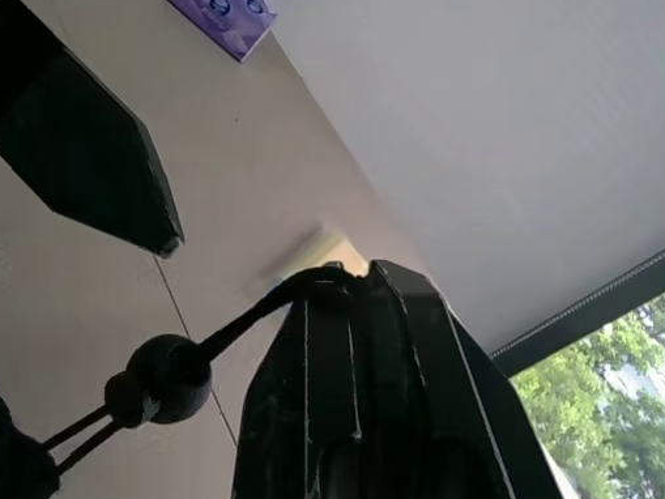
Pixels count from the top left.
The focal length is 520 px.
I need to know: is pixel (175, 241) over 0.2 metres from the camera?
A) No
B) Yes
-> A
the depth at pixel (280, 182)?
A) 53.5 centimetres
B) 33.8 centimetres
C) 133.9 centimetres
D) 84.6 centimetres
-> A
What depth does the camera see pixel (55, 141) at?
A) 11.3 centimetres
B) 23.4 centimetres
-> A
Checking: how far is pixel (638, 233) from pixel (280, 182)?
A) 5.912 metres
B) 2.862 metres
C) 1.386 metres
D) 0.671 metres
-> D
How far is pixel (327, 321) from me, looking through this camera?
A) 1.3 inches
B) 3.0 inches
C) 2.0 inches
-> B
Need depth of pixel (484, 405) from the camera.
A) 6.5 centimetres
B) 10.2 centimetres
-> A
